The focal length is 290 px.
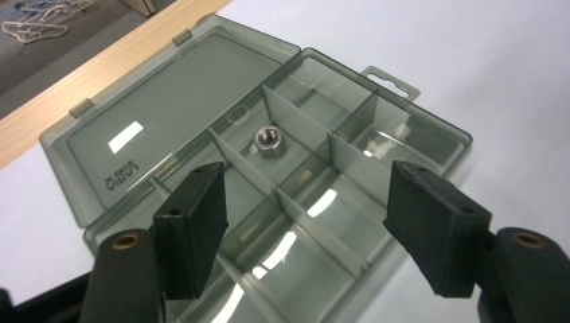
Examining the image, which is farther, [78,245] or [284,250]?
[78,245]

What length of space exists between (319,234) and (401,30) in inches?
8.40

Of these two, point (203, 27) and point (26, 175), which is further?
point (203, 27)

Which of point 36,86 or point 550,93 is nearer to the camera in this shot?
point 550,93

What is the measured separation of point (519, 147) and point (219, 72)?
0.803 ft

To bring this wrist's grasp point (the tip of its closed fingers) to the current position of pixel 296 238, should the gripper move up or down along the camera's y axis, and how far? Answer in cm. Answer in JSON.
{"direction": "down", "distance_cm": 4.3}

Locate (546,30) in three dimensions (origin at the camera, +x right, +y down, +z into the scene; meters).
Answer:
(0.224, -0.113, 0.249)

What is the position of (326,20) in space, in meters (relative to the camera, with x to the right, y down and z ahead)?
(0.041, -0.142, 0.293)

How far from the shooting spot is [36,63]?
1429 millimetres

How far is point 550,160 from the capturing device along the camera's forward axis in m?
0.194

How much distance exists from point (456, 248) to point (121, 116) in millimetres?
267

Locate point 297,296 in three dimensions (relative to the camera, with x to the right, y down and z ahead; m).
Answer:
(0.008, 0.081, 0.174)

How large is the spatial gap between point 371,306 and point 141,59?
1.116 feet

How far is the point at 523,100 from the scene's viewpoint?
21.9cm

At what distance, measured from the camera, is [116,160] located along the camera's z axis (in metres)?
0.231

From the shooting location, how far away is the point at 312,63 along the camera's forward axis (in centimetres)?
22.3

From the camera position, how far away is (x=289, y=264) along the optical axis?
18.3cm

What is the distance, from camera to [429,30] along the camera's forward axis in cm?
26.7

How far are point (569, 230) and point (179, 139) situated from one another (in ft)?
0.887

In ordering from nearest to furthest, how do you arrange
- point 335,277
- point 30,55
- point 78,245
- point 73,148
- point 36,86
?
point 335,277
point 78,245
point 73,148
point 36,86
point 30,55

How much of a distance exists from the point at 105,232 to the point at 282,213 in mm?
110

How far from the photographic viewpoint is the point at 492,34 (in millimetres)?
254

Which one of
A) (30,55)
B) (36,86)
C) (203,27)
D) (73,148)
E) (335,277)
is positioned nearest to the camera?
(335,277)

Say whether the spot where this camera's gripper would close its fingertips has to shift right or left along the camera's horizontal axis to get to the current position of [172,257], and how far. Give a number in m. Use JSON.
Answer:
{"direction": "left", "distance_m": 0.036}

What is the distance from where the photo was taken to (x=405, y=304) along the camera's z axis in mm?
165

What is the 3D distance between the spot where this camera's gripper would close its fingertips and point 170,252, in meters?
0.059

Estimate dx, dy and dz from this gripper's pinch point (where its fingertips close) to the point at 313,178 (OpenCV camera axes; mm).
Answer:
(11, 4, 91)
